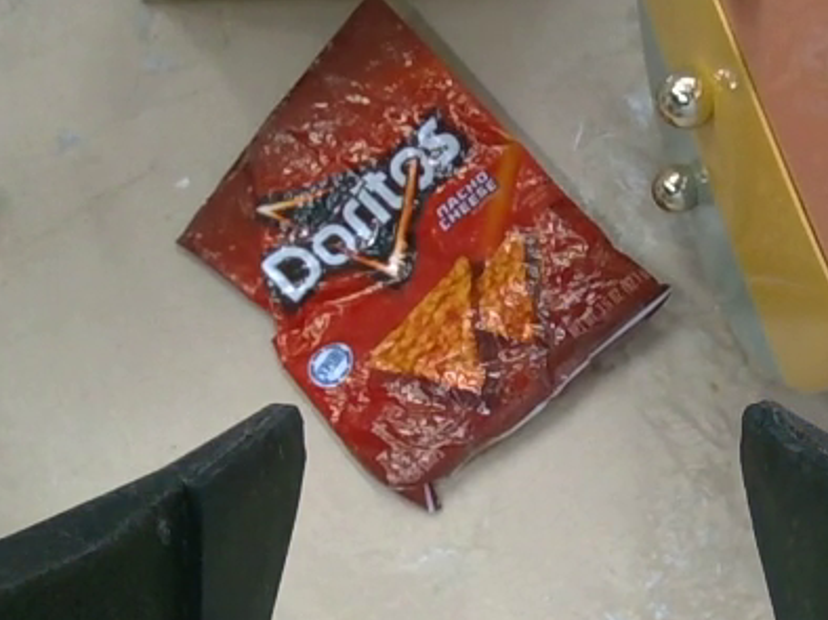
1. How much left-right adjustment before the fingers are lined up with the red-brown chip bag @ column 436, row 286?
Left: 45 millimeters.
2. Along the tool's pointing axis, how far past the tip is the red-brown chip bag @ column 436, row 286?
198 millimeters.
